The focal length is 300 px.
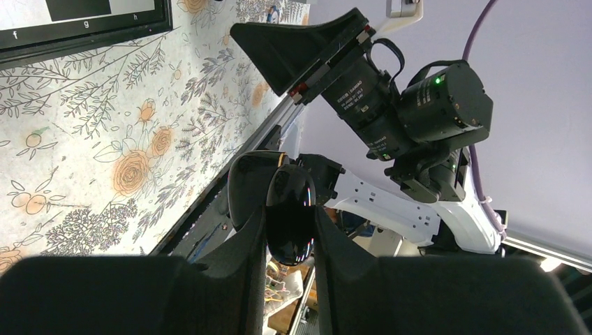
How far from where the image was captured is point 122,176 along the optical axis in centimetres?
24.9

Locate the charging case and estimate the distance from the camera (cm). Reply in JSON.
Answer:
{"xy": [290, 203], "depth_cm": 12.8}

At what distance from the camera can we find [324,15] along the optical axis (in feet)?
2.141

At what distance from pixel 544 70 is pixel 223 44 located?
627 millimetres

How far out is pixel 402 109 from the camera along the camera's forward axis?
0.903 ft

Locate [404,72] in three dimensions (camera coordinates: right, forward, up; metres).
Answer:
(0.243, 0.677, 0.223)

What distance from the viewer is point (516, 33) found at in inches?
22.28

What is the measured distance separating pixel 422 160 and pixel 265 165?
22.1 centimetres

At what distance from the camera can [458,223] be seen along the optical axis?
0.417 m

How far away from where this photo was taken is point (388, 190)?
906mm

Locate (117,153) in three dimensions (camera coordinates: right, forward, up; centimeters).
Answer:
(-14.3, 23.6, 1.4)

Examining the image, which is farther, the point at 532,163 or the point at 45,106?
the point at 532,163

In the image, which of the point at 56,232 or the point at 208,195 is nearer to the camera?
the point at 56,232

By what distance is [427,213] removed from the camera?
0.507 meters

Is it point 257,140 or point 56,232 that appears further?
point 257,140

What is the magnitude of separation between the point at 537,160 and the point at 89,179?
0.862 metres

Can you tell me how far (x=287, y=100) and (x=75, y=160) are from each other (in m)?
0.483

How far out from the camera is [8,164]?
16.4cm
